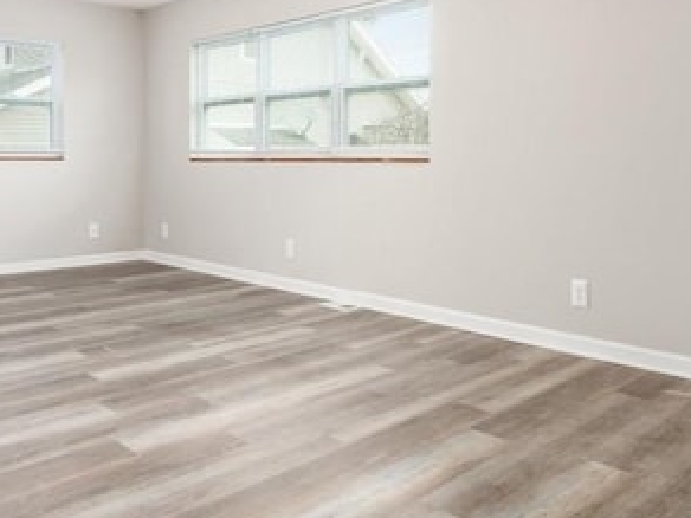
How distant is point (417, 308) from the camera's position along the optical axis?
13.9 feet

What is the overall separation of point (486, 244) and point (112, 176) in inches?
149

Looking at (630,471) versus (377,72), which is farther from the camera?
(377,72)

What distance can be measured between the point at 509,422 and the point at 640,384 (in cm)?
80

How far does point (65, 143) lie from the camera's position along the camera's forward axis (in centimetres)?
581

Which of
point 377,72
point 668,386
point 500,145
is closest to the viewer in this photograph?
point 668,386

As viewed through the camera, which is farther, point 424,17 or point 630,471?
point 424,17

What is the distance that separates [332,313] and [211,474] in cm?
225

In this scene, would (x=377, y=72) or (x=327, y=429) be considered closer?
(x=327, y=429)

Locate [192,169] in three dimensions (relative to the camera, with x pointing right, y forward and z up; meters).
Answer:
(-1.33, 5.85, 0.78)

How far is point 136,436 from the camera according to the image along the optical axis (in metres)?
2.36

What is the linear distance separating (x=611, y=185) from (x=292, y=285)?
7.87ft

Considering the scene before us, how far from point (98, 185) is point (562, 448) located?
16.1 feet

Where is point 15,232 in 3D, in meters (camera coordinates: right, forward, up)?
(-2.79, 5.61, 0.22)

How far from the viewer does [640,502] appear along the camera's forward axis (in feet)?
6.70

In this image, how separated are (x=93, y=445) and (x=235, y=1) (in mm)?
4002

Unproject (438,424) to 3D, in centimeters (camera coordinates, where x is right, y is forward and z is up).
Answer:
(32, 256, -58)

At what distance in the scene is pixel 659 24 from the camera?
10.3 feet

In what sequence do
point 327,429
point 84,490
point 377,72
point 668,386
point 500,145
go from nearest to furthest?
point 84,490
point 327,429
point 668,386
point 500,145
point 377,72

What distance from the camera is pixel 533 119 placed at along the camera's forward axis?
142 inches

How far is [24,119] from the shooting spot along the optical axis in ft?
18.4

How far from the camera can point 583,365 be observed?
11.0ft

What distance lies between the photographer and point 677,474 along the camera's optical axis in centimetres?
223
